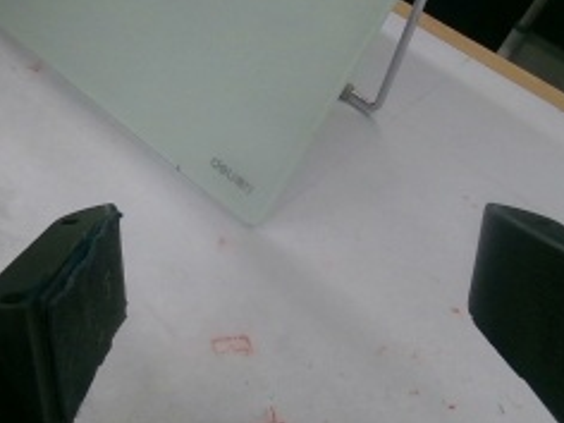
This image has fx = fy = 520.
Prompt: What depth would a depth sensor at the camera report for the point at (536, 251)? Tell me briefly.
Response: Approximately 0.087 metres.

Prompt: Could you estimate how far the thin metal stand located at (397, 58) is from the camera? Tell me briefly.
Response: Maybe 0.281 metres.

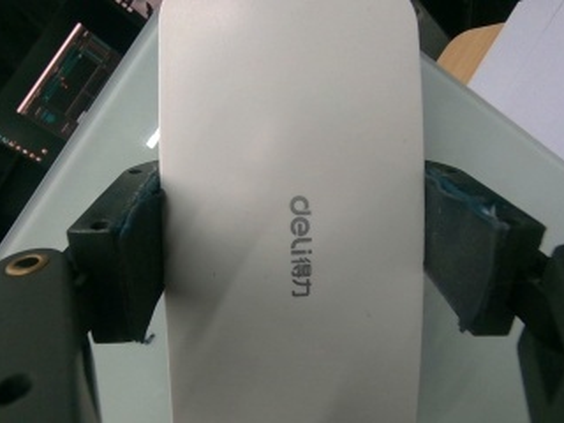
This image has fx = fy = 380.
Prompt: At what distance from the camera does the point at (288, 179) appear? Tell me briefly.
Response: Roughly 0.095 metres from the viewpoint.

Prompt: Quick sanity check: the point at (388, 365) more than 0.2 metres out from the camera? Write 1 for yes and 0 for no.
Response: 0

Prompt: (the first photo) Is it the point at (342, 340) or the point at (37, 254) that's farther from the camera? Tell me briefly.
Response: It's the point at (342, 340).

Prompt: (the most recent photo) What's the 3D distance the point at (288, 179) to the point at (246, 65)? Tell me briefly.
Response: Roughly 0.029 metres in a straight line.

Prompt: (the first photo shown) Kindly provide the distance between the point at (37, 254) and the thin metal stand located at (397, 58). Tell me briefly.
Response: About 0.243 metres.

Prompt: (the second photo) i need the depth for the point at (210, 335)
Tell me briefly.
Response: Somewhere near 0.095 metres.

